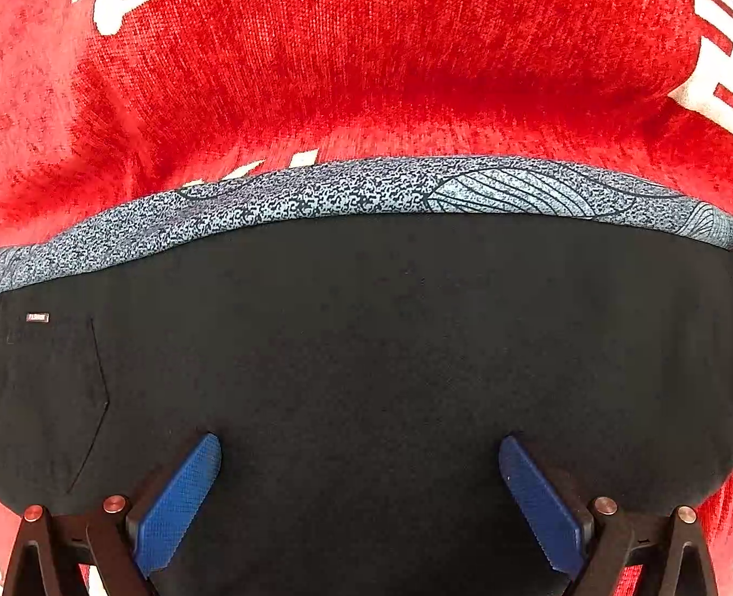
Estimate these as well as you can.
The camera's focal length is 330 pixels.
What distance separates the surface at (x=501, y=353) from the surface at (x=538, y=425)?
[1] 0.05 m [2] 0.03 m [3] 0.01 m [4] 0.02 m
2
How far back from the lens is the surface at (x=371, y=496)?
[1] 0.10 m [2] 0.16 m [3] 0.07 m [4] 0.24 m
1
I want to know how far the surface at (x=538, y=425) is from the camera.
[1] 0.11 m [2] 0.06 m
1
How much distance lies between the surface at (x=353, y=580) and the surface at (x=452, y=287), point to point?
[1] 0.38 m [2] 0.07 m [3] 0.12 m [4] 0.21 m
3
